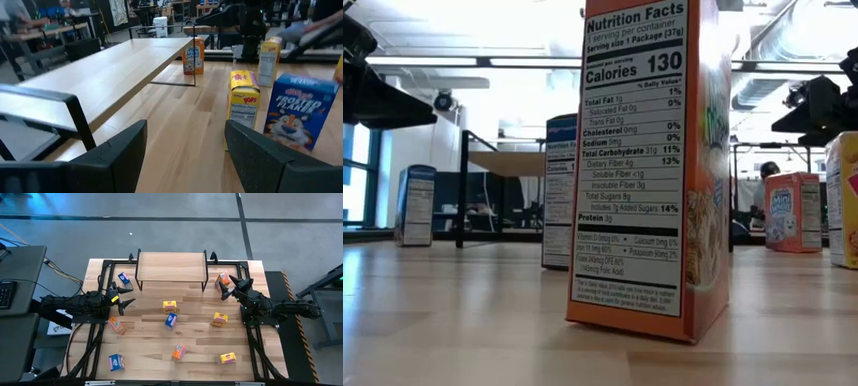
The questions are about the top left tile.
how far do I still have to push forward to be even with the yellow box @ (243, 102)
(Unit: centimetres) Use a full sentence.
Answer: In the gripper's forward direction, the gap from the tips to the yellow box @ (243, 102) measures 13.7 cm.
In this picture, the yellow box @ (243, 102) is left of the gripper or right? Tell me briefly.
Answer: The yellow box @ (243, 102) is positioned to the gripper's right.
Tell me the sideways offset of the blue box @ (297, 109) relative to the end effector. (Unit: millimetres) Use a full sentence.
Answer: Seen from the wrist camera, the blue box @ (297, 109) is offset from the fingertips by 174 mm to the right.
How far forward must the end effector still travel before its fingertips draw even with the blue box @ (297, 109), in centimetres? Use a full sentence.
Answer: In the pointing direction, the distance still to close between the jaws and the blue box @ (297, 109) is 13.7 cm.
